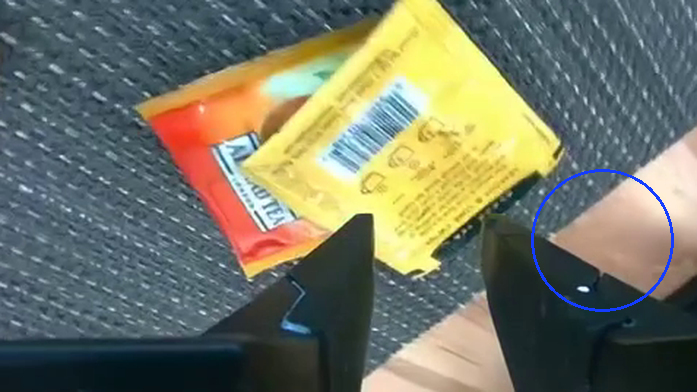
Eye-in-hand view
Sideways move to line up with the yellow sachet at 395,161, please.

left by 9 millimetres

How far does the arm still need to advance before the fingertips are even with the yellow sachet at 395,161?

31 millimetres

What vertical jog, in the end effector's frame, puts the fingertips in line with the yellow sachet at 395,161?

up by 7 millimetres

